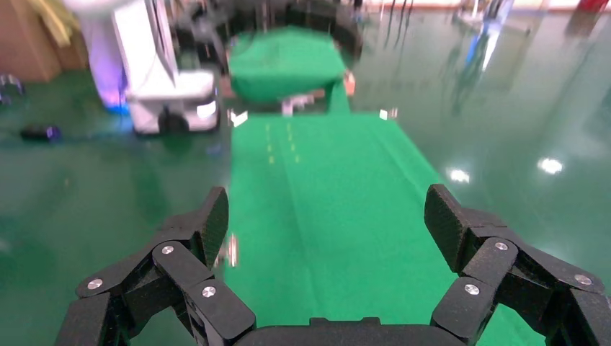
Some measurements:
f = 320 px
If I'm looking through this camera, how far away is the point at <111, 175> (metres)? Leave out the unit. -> 1.71
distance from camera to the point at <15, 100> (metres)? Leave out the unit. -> 2.41
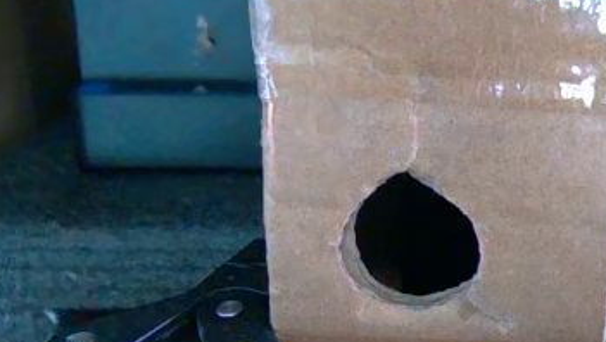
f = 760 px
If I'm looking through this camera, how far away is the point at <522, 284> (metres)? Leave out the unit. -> 0.10
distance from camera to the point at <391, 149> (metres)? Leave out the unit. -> 0.10
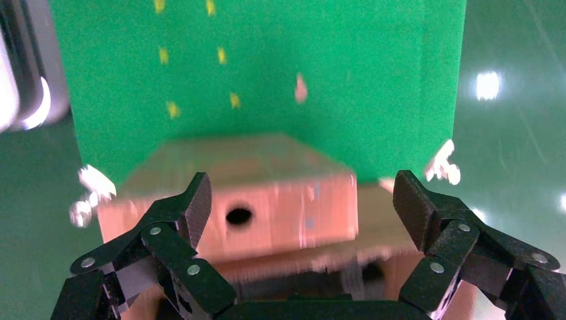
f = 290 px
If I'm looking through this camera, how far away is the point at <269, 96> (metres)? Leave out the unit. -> 0.41
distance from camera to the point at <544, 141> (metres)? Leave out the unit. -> 0.52
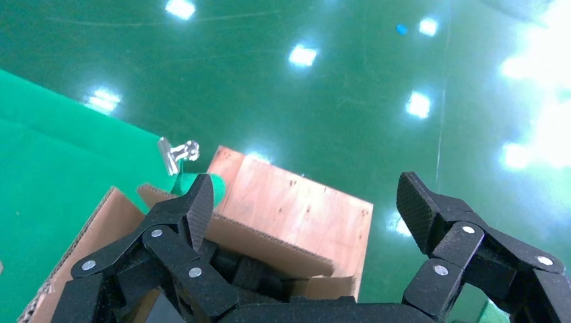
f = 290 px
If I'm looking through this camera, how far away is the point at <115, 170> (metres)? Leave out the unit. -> 0.48
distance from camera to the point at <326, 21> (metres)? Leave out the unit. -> 0.68
